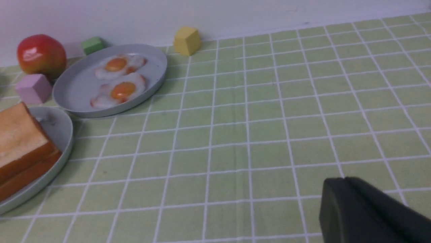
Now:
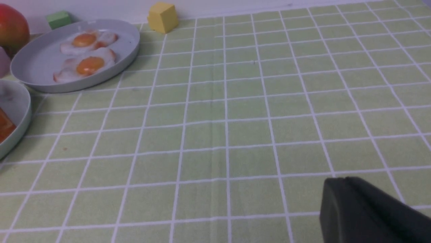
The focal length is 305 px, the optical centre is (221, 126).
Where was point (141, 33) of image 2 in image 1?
[167, 56]
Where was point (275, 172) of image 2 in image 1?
[295, 194]
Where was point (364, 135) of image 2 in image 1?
[379, 158]
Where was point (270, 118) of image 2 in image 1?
[289, 140]
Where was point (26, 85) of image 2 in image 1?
[67, 111]
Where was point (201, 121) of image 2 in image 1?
[225, 144]
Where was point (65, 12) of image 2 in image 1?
[98, 39]
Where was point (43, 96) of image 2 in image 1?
[82, 120]
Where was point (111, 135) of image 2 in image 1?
[145, 158]
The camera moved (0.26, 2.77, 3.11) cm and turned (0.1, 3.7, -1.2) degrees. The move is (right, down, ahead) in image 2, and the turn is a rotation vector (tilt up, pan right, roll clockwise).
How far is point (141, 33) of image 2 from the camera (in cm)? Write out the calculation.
Same point in image 1: (167, 56)
Lens distortion: small
With the camera's turn undone = (167, 56) rotated by (-0.1, -3.7, 1.2) degrees = (148, 54)
Shift in y = 54 - 33 = 21 px
Pixels from centre = 54 - 126 = -72 px
Depth = (focal length * move down - pixels from centre * move ahead) / shift = (305 * 2.77 - (-72) * 3.11) / 21 = (844.85 - (-223.92)) / 21 = 1068.77 / 21 = 50.9 cm
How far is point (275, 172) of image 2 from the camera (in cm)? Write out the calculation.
Same point in image 1: (295, 194)
Lens distortion: small
With the camera's turn undone = (295, 194) rotated by (-0.1, -3.7, 1.2) degrees = (273, 195)
Shift in y = 195 - 172 = 23 px
Pixels from centre = 195 - 126 = 69 px
Depth = (focal length * move down - pixels from centre * move ahead) / shift = (305 * 2.77 - 69 * 3.11) / 23 = (844.85 - 214.59) / 23 = 630.26 / 23 = 27.4 cm
